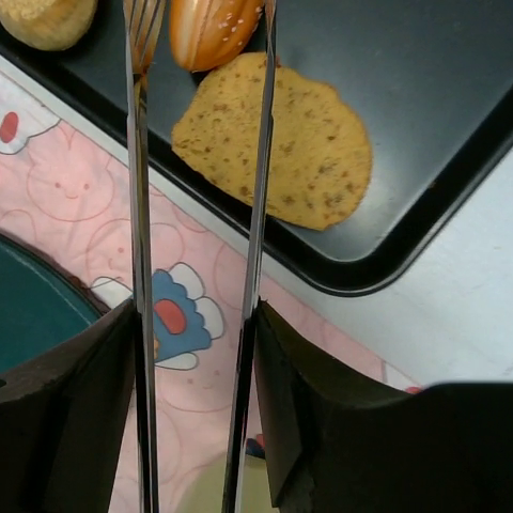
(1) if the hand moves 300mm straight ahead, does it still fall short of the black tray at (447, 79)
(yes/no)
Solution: no
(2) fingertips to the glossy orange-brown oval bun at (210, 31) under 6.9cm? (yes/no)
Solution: no
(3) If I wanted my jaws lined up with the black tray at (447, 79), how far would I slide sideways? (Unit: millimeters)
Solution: For the black tray at (447, 79): 135mm right.
